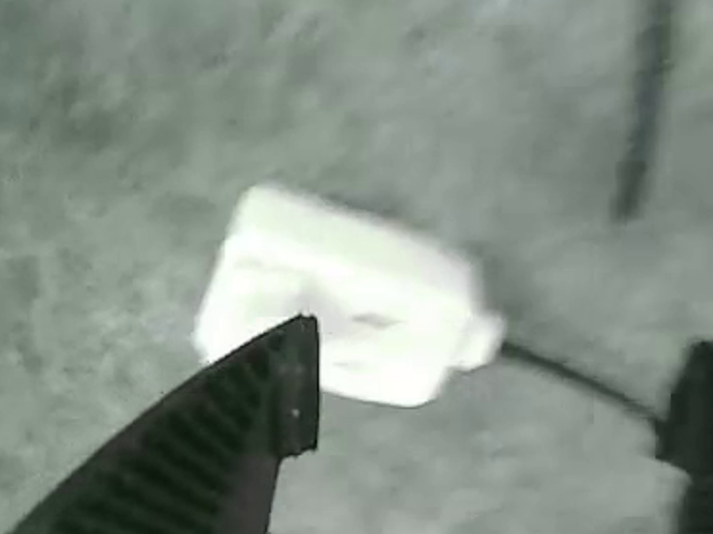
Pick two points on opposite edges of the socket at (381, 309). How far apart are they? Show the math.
Physical size ~ 6.2 cm
Endpoints: (213, 267), (504, 340)
Size in the image = sqrt((504 - 213)**2 + (340 - 267)**2) = 300 px
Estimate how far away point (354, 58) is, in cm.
15.8
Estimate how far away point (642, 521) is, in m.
0.209
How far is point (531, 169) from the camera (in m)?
0.169
